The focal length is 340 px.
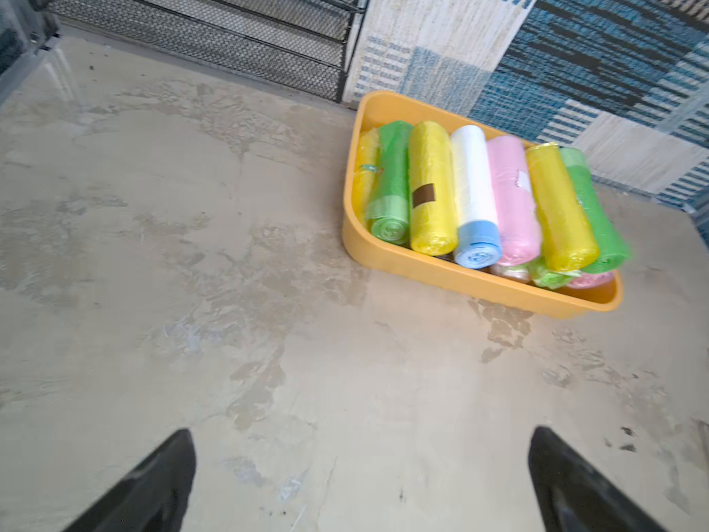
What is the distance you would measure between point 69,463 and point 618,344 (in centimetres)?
59.4

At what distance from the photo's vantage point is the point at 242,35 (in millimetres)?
451

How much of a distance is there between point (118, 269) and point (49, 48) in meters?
0.306

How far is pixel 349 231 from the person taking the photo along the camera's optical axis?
352 mm

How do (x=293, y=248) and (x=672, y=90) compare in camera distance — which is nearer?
(x=293, y=248)

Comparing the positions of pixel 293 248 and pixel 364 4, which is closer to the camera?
pixel 293 248

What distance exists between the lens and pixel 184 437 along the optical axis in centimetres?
9.4

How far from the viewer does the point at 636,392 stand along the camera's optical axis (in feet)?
1.403

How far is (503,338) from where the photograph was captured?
1.321ft

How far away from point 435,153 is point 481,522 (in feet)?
1.077

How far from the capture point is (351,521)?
28.7cm

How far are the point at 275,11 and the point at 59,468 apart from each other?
48.8 centimetres

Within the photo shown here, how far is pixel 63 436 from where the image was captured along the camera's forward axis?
0.858 feet

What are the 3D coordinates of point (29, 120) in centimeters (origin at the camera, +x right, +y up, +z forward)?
(-34.0, 14.3, 36.0)

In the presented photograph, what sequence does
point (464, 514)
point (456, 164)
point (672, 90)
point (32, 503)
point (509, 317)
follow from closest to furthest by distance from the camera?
point (32, 503) < point (464, 514) < point (456, 164) < point (509, 317) < point (672, 90)

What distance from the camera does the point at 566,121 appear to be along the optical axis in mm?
564

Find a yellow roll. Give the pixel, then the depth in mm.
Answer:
(431,163), 346 mm

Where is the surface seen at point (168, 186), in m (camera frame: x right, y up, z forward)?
(-0.200, 0.081, 0.371)
